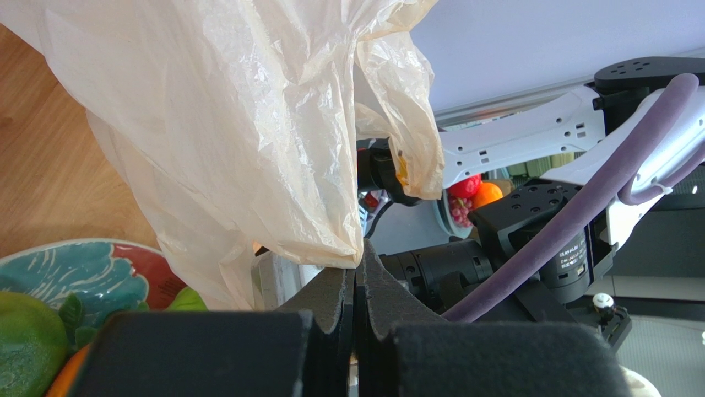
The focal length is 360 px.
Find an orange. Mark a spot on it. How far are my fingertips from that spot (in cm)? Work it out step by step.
Where the fingertips would meet: at (355, 247), depth ≈ 14.9 cm
Orange: at (488, 189), depth ≈ 82.3 cm
Ahead = object depth - fingertip depth = 82.3 - 14.9 = 67.4 cm
Right of the fingertips ≈ 30.2 cm
Down from the fingertips ≈ -4.8 cm
Total distance = sqrt(ahead^2 + right^2 + down^2) = sqrt(67.4^2 + 30.2^2 + (-4.8)^2) = 74.0 cm
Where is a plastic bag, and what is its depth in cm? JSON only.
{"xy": [209, 80], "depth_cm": 9.5}
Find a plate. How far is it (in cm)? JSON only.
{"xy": [116, 273], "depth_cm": 27.2}
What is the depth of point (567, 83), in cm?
69.9
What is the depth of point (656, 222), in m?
4.02
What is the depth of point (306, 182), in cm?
10.3
